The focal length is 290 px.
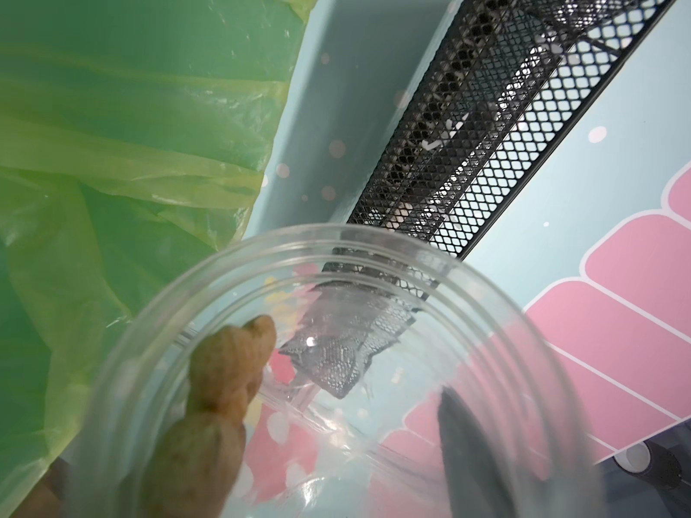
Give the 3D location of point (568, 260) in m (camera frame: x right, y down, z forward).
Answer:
(0.298, 0.001, 0.418)

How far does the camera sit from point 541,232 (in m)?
0.40

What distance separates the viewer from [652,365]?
48.1 centimetres

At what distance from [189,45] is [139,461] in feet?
0.48

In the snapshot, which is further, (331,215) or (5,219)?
(331,215)

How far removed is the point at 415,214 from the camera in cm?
21.9

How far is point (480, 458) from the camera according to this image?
0.07 metres

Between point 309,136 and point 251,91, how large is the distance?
26.2cm

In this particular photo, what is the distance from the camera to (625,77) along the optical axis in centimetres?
31.5

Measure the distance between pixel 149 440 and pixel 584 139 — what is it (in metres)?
0.45

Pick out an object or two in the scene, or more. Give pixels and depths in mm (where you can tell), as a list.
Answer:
- small clear plastic jar (361, 278)
- green plastic bag (48, 179): 116 mm

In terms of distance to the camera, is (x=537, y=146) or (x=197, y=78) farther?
(x=537, y=146)

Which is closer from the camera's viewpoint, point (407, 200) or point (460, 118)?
point (460, 118)

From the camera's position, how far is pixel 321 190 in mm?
424

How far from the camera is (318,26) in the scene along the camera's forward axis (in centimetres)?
32.5

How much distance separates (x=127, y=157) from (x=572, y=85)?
229 mm

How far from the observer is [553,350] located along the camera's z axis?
0.49 m

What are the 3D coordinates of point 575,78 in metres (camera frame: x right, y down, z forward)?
(0.120, -0.089, 0.160)
